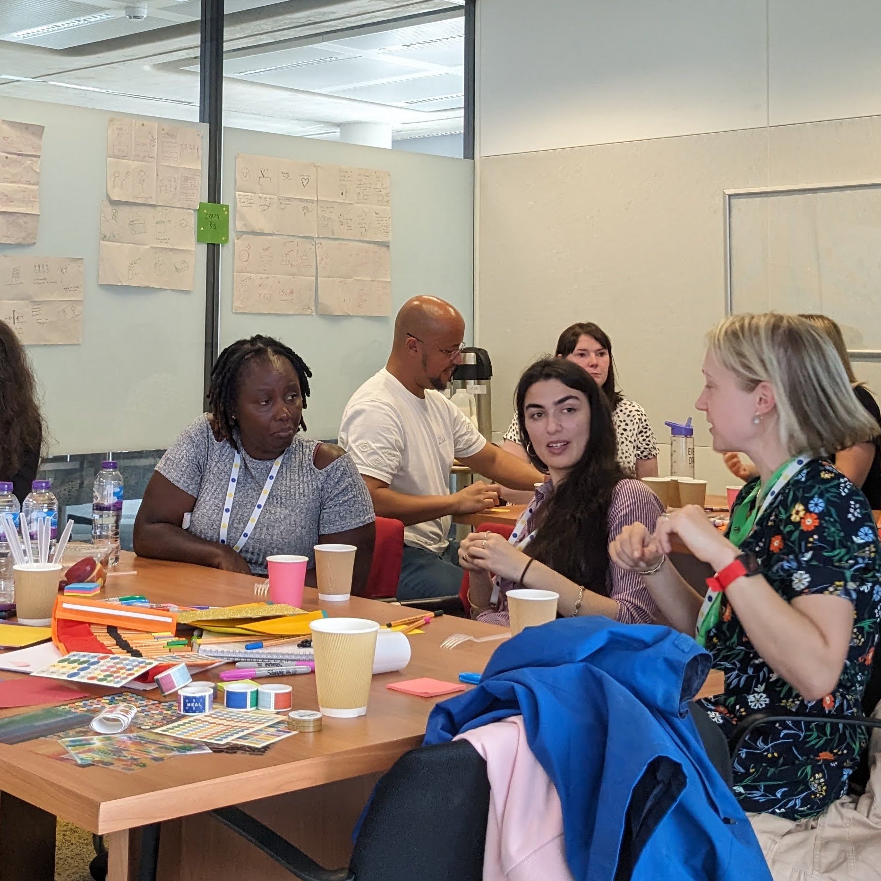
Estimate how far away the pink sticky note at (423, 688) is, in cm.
198.6
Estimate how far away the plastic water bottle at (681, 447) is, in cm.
484.8
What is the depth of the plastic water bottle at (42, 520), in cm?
275.4
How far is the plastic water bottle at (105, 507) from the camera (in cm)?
315.8
